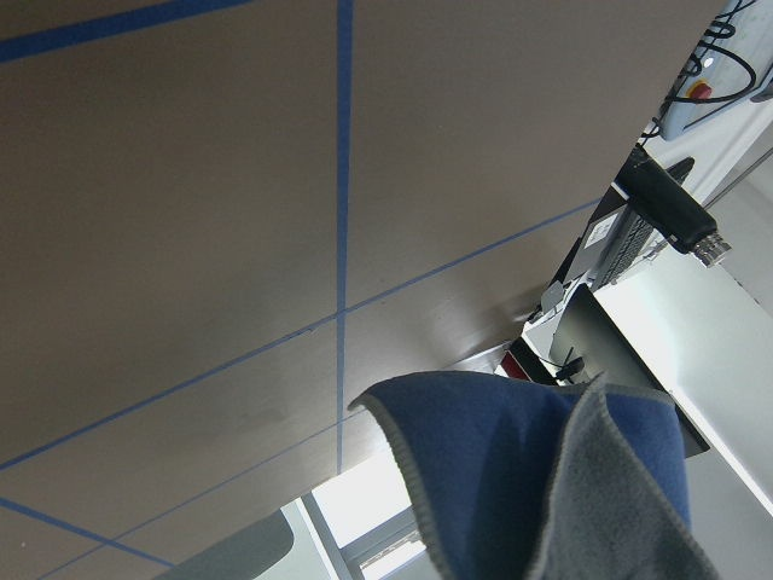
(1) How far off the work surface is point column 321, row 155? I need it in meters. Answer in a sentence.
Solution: It's 0.000 m up.
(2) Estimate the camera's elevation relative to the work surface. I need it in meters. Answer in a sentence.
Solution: It's 0.270 m up.
